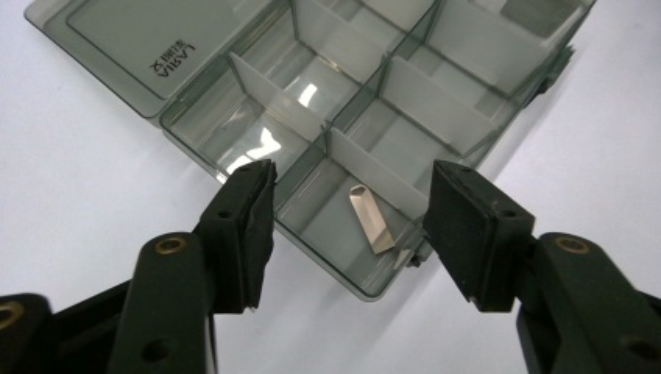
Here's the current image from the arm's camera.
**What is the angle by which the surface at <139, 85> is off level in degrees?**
10°

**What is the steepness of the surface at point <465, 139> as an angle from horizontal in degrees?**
89°

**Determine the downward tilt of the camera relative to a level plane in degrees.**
76°

